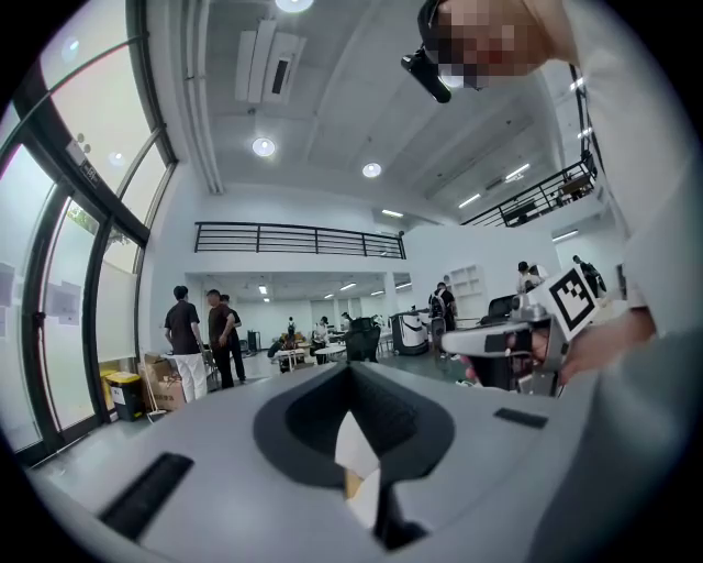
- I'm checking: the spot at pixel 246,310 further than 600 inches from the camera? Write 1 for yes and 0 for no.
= 0
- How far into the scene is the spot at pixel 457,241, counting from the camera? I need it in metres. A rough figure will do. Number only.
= 3.70
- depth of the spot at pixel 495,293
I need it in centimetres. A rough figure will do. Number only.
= 290
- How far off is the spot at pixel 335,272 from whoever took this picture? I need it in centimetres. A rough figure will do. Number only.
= 426
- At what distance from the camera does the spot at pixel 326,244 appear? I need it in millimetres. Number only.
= 4490
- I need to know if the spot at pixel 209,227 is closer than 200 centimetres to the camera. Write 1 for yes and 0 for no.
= 0
